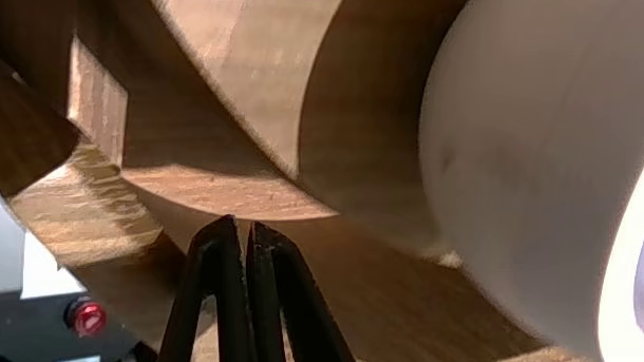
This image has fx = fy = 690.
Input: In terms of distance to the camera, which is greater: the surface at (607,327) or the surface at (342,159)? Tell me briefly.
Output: Looks like the surface at (342,159).
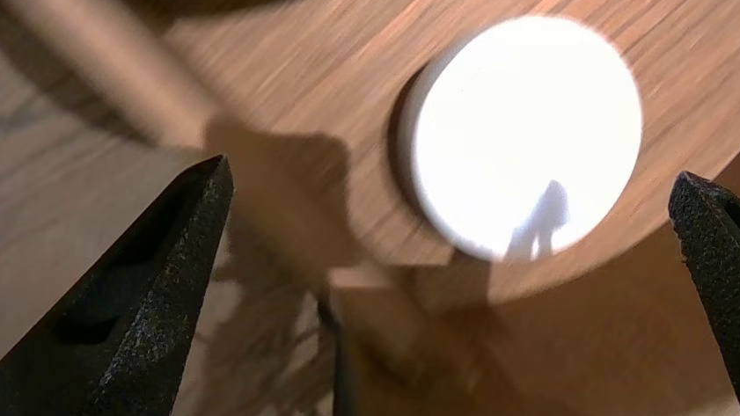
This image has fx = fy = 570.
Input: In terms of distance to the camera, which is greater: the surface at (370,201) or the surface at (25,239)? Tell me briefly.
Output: Looks like the surface at (25,239).
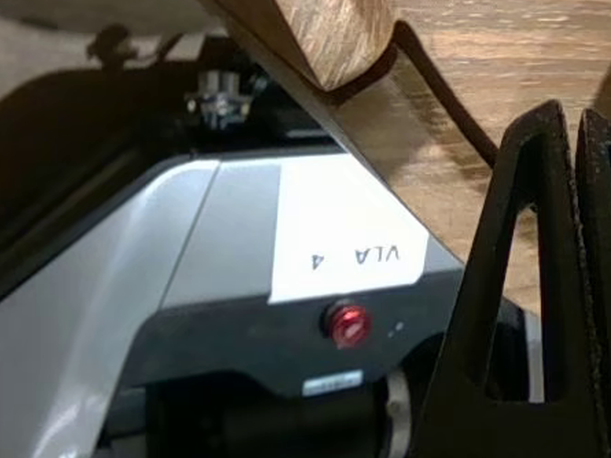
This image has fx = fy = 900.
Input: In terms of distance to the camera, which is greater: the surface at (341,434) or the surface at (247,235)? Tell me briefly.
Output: Looks like the surface at (341,434).
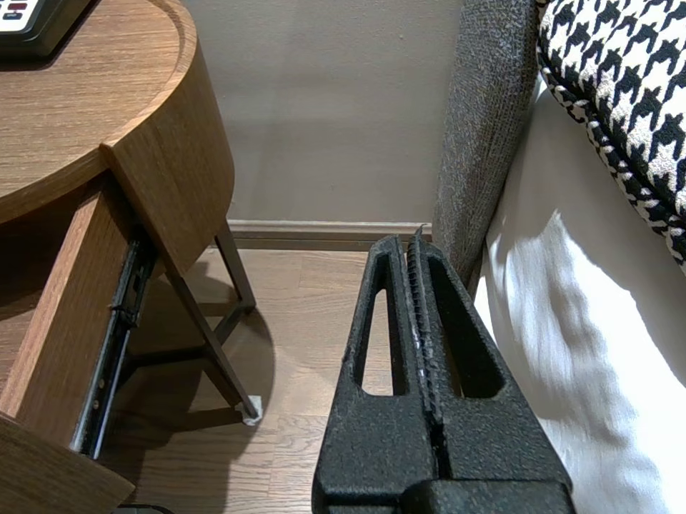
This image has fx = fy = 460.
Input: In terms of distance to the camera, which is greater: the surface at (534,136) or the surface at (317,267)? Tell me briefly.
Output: Looks like the surface at (317,267).
